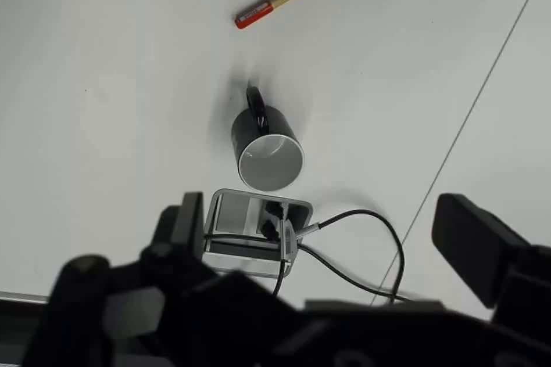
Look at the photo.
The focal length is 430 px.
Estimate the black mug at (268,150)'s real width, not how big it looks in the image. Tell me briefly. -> 7.6 cm or so.
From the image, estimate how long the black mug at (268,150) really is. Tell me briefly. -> 11.5 cm, roughly.
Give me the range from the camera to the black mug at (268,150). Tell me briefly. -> Roughly 58.7 cm.
